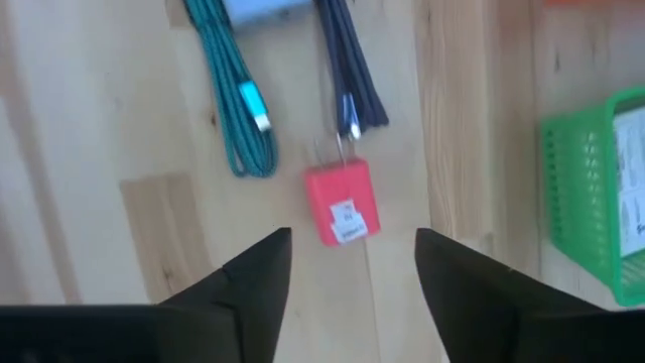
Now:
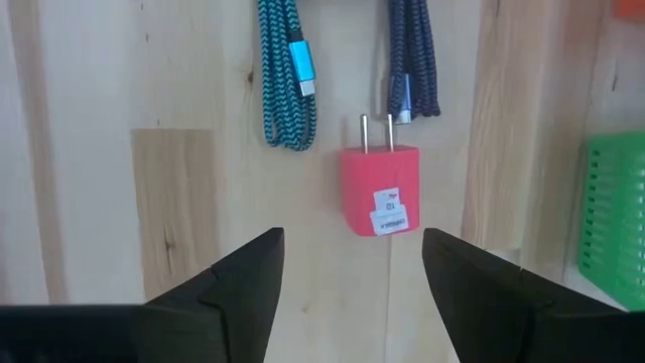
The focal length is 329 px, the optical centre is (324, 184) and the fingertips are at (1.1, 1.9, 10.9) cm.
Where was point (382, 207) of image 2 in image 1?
[340, 219]
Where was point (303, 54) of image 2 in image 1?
[253, 93]
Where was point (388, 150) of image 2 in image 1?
[342, 166]
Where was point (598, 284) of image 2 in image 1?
[570, 256]
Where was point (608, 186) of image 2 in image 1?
[564, 164]
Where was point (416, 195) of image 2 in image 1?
[372, 202]
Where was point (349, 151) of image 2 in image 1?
[310, 170]
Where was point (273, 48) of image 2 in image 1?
[225, 94]
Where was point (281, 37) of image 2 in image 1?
[230, 83]
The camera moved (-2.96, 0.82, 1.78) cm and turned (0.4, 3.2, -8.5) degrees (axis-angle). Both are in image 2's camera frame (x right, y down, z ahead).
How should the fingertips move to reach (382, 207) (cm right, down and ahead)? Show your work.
Same point in image 1: (340, 219)
Lens distortion: small
Corrected for the turn = (340, 219) rotated by (-0.4, -3.2, 8.5) degrees = (316, 222)
Parallax in x = 316 - 382 = -66 px
Pixels from centre = 316 - 324 = -8 px
Depth = (focal length × move right - pixels from centre × move ahead) / parallax = (329 × (-2.96) - (-8) × 1.78) / (-66) = (-973.84 - (-14.24)) / (-66) = -959.6 / (-66) = 14.5 cm
Right of the camera = (x - centre x) × depth / focal length = (382 - 324) × 14.5 / 329 = 2.6 cm
Down from the camera = (y - centre y) × depth / focal length = (207 - 184) × 14.5 / 329 = 1.0 cm
From the fingertips = (right, down, depth) - fingertips = (2.6, 1.0, 14.5) - (1.1, 1.9, 10.9) = (1.5, -0.9, 3.6) cm
Would the fingertips close on that exact spot? no
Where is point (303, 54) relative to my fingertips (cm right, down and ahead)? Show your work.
Same point in image 1: (253, 93)
Lens distortion: small
Corrected for the turn = (253, 93) rotated by (-0.4, -3.2, 8.5) degrees = (248, 83)
Parallax in x = 248 - 303 = -55 px
Pixels from centre = 248 - 324 = -76 px
Depth = (focal length × move right - pixels from centre × move ahead) / parallax = (329 × (-2.96) - (-76) × 1.78) / (-55) = (-973.84 - (-135.28)) / (-55) = -838.56 / (-55) = 15.2 cm
Right of the camera = (x - centre x) × depth / focal length = (303 - 324) × 15.2 / 329 = -1.0 cm
Down from the camera = (y - centre y) × depth / focal length = (54 - 184) × 15.2 / 329 = -6.0 cm
From the fingertips = (right, down, depth) - fingertips = (-1.0, -6.0, 15.2) - (1.1, 1.9, 10.9) = (-2.1, -7.9, 4.3) cm
Would the fingertips close on that exact spot? no
